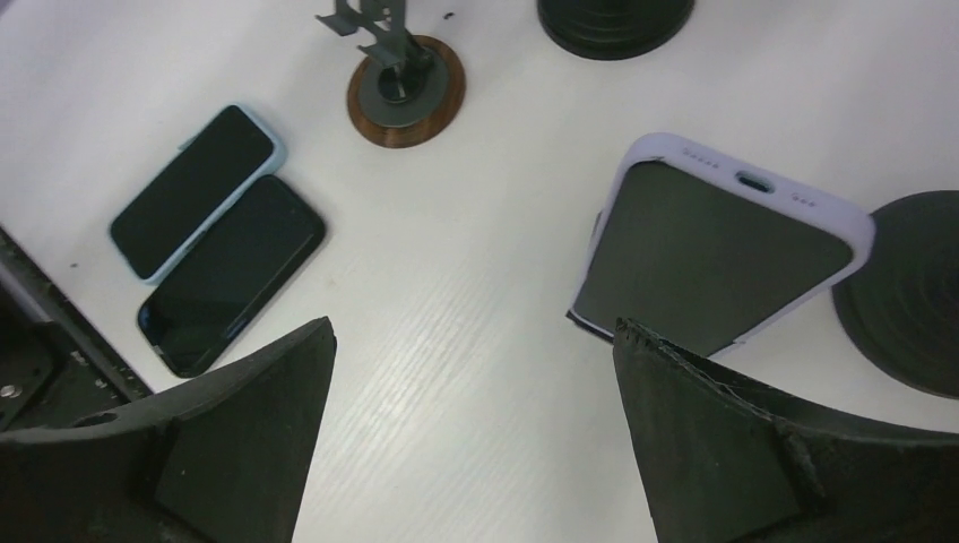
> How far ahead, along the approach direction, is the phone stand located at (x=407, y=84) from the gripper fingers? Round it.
about 25 cm
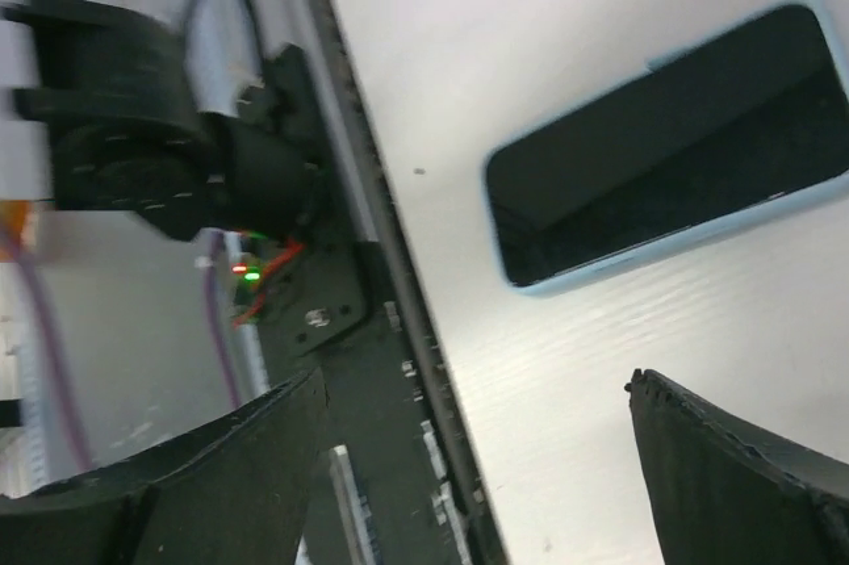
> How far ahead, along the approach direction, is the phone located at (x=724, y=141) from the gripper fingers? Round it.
about 10 cm
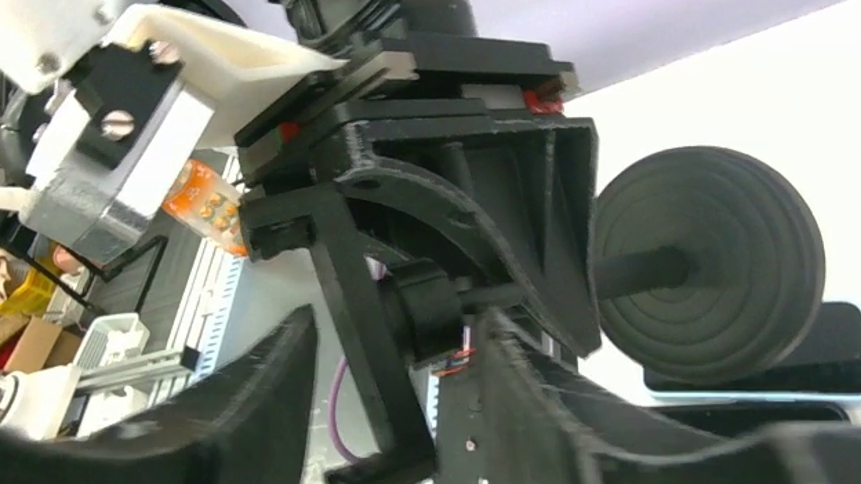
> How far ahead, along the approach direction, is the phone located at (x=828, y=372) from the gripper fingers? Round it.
about 11 cm
